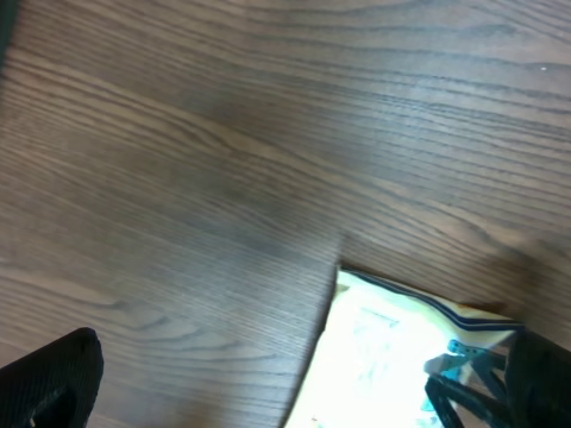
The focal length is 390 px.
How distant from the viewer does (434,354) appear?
30.4cm

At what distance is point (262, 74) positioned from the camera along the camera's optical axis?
258mm

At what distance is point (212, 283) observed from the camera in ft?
1.000

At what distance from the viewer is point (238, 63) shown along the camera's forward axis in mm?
258

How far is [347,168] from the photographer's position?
27.0 centimetres

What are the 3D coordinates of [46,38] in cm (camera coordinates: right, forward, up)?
(-16.2, 26.5, 11.9)

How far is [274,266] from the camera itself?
11.66 inches

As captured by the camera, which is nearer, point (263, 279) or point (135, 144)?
point (135, 144)

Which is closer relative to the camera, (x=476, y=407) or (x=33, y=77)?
(x=476, y=407)

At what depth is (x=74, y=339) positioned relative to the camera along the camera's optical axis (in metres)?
0.089

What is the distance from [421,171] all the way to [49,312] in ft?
1.045

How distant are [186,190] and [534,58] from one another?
25.0 centimetres

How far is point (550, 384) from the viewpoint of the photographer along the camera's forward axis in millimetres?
76

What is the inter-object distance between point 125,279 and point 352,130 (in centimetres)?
21.1

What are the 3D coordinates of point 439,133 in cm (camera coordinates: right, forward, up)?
(10.4, 25.8, 5.4)

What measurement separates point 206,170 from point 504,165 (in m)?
0.208

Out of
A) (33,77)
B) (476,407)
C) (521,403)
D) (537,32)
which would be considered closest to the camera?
(521,403)

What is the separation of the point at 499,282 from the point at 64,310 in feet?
1.139

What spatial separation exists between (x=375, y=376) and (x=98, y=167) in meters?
0.272

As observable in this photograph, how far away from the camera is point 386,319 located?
300 millimetres

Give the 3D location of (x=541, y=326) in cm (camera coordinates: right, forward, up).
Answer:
(19.8, 29.0, -8.7)

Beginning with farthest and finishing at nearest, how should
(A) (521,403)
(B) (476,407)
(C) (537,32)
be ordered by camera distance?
1. (C) (537,32)
2. (B) (476,407)
3. (A) (521,403)

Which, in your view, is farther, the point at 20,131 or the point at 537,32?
the point at 20,131
